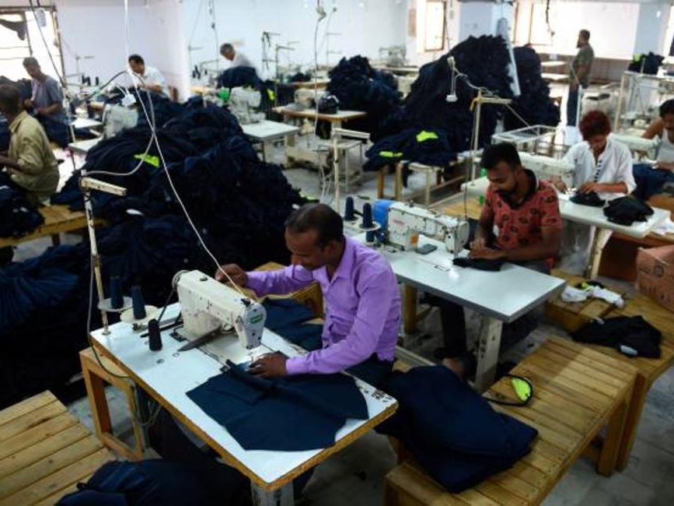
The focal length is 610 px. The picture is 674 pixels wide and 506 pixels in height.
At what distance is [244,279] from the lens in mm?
2448

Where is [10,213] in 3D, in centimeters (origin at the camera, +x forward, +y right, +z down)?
(415, -218, -26)

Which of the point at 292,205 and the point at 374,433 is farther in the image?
the point at 292,205

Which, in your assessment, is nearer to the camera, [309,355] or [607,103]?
[309,355]

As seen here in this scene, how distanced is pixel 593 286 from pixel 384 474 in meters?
1.76

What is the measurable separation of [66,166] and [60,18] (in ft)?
11.9

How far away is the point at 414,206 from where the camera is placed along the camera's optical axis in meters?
3.15

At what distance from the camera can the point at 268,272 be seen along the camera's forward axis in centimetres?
256

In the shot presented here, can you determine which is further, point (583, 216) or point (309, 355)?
point (583, 216)

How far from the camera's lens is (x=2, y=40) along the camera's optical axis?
386 inches

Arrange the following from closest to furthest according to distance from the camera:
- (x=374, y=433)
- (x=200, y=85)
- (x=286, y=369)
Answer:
(x=286, y=369) < (x=374, y=433) < (x=200, y=85)

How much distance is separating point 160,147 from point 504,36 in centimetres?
541

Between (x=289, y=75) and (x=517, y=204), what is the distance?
7.53 metres

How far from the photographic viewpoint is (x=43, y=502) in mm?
2065

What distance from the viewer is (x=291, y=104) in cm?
832

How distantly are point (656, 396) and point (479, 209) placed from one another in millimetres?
1944

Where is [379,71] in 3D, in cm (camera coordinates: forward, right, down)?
(893, 62, -264)

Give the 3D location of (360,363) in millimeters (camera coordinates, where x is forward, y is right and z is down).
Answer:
(2294, 87, 411)

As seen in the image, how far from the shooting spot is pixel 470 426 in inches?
79.5

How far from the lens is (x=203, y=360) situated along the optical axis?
2.18m

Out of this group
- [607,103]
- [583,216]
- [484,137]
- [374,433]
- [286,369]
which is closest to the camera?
[286,369]

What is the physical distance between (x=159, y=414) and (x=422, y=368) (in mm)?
1065

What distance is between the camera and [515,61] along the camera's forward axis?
25.0 feet
